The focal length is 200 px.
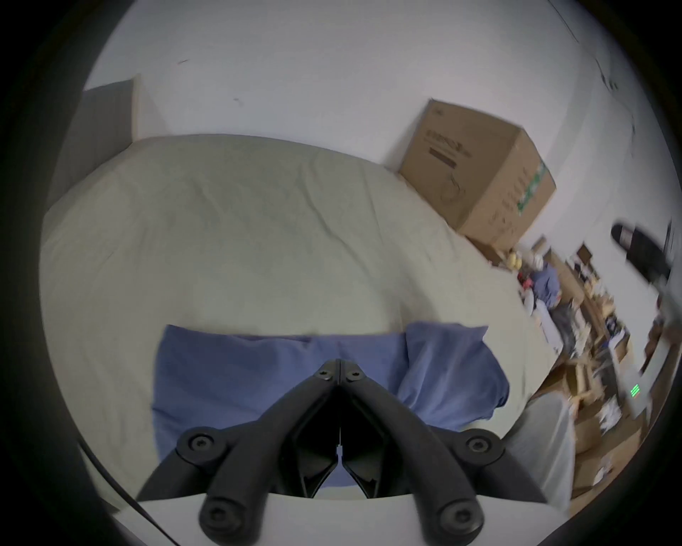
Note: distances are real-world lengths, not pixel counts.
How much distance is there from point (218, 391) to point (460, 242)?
759 millimetres

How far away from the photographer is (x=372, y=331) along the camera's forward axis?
0.874 feet

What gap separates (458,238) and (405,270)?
0.420 m

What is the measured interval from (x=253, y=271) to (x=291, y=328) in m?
0.099

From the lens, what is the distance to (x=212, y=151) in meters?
0.519

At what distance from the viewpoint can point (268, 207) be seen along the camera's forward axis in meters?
0.375

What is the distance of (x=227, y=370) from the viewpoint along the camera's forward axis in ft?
0.549

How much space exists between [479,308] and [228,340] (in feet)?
1.639

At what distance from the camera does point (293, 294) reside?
0.867 feet

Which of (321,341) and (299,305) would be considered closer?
(321,341)

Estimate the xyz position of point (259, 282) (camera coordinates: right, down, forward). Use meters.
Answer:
(-0.111, 0.011, 0.257)

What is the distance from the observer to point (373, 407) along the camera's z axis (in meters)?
0.066

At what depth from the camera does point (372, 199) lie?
1.885ft

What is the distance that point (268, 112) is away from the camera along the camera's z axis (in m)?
0.694

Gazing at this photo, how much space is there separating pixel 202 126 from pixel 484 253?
1.387 m

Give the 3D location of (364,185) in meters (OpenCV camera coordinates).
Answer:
(0.079, -0.306, 0.650)

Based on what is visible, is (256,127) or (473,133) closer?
(473,133)

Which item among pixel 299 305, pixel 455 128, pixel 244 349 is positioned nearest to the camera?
pixel 244 349

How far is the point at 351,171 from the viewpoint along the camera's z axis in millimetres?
718

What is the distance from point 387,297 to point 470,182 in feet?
2.122

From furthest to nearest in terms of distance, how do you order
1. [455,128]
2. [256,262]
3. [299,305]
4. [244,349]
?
[455,128] > [256,262] > [299,305] > [244,349]

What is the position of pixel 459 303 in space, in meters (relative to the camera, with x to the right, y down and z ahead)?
(0.254, 0.064, 0.385)

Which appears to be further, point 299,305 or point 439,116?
point 439,116
